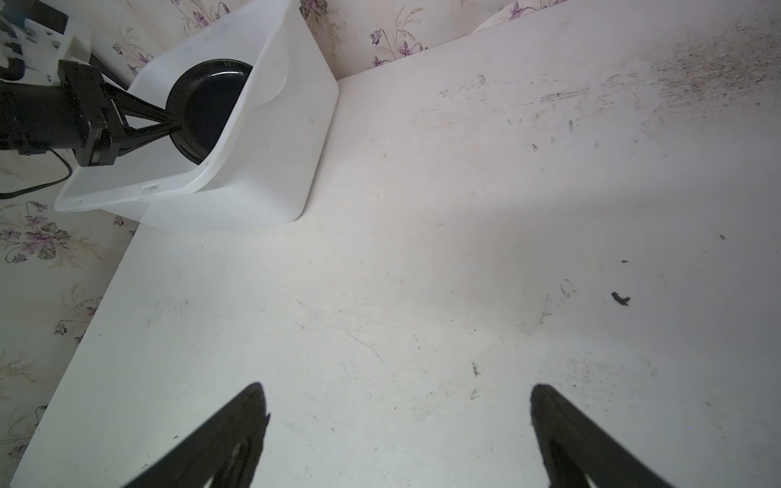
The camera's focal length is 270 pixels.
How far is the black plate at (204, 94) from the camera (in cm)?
36.2
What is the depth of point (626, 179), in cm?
24.4
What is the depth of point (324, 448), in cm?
26.1
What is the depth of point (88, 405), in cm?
43.9
